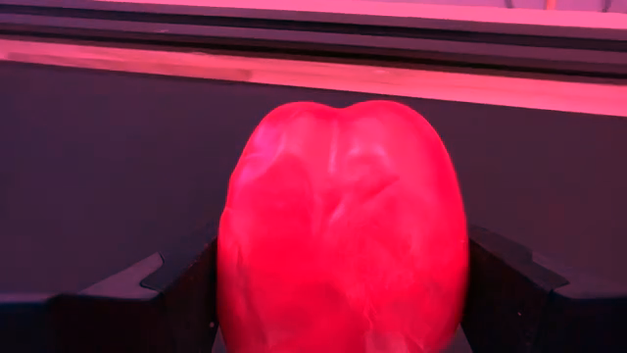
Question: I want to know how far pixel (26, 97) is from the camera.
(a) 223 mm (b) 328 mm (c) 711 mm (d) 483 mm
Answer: (a) 223 mm

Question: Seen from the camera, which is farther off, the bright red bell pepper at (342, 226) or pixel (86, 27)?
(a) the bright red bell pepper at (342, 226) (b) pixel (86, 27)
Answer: (b) pixel (86, 27)

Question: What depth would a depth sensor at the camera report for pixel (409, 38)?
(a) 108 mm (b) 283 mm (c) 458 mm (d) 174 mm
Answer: (d) 174 mm

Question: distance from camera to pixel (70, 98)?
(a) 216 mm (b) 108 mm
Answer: (a) 216 mm

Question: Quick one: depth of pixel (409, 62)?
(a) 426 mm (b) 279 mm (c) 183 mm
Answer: (c) 183 mm

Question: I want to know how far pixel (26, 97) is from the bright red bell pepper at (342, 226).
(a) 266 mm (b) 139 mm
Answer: (a) 266 mm

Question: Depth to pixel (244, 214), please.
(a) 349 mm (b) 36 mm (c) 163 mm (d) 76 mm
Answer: (d) 76 mm

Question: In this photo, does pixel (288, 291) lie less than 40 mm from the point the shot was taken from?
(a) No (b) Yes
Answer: (a) No

